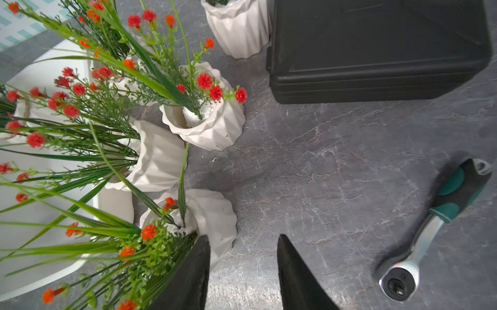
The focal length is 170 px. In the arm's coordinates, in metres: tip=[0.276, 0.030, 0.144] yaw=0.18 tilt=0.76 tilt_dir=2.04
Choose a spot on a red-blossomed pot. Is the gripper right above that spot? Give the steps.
Red-blossomed pot: at (216, 133)
Going straight down, the gripper lands at: (274, 222)
Gap right in the image ≈ -0.057 m
Gap up in the image ≈ 0.096 m
Image right, in the arm's axes = (cos(yaw), sin(yaw)) = (cos(0.18), sin(0.18)) = (0.984, 0.179)
Image up, in the arm's axes = (-sin(yaw), cos(yaw)) = (-0.179, 0.984)
Move = gap right × image right + gap up × image up = -0.057 × (0.984, 0.179) + 0.096 × (-0.179, 0.984) = (-0.073, 0.084) m
New position = tip + move = (0.276, 0.030) + (-0.073, 0.084) = (0.203, 0.114) m
Length of the move = √((-0.073)² + 0.084²) = 0.111 m
Lined up (within 0.02 m)? 0.111 ≥ 0.02, so no
